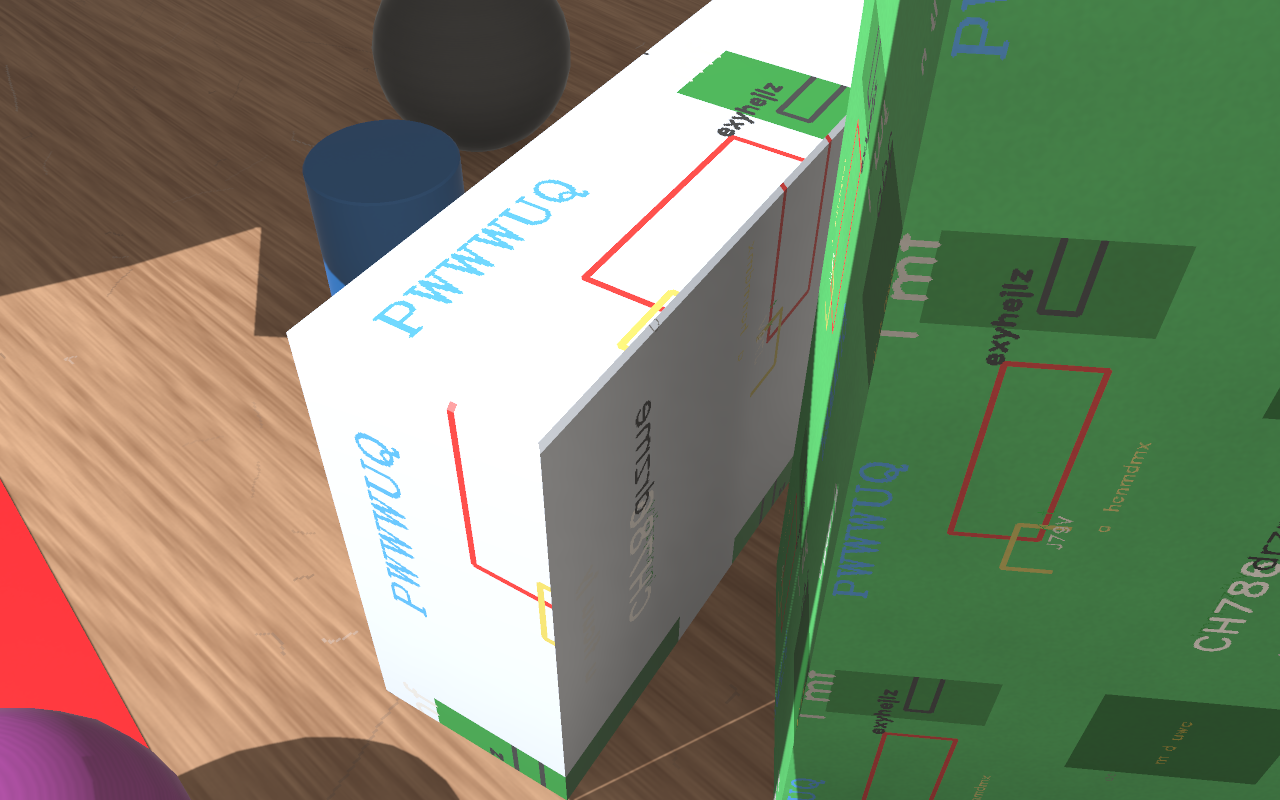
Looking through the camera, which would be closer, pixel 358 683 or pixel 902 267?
pixel 902 267

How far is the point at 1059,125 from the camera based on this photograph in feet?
0.303

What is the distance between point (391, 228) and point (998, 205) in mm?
160

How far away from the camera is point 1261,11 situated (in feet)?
0.277

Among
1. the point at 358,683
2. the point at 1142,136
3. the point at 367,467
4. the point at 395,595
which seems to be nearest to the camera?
the point at 1142,136

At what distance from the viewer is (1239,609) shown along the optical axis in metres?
0.134

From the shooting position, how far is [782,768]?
7.16 inches

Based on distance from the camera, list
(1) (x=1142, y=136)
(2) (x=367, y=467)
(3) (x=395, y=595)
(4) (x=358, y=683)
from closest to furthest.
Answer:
(1) (x=1142, y=136) < (2) (x=367, y=467) < (3) (x=395, y=595) < (4) (x=358, y=683)

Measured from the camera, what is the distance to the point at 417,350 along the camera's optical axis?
5.66 inches

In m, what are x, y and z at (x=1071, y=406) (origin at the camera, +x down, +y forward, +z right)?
(0.001, 0.114, 0.044)

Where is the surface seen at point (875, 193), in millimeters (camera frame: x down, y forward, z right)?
(-22, 121, 25)

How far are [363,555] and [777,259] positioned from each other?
81 mm

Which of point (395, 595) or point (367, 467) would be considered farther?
point (395, 595)

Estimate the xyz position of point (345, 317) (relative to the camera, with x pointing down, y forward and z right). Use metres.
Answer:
(-0.011, 0.148, -0.039)

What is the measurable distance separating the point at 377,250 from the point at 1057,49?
173mm

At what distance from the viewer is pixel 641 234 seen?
16.2 centimetres

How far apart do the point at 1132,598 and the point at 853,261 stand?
2.06 inches

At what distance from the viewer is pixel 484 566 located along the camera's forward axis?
0.157 meters

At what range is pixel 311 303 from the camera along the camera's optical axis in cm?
28.9

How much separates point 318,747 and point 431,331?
9.5 centimetres

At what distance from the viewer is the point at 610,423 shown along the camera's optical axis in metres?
0.147

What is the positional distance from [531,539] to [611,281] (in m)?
0.037
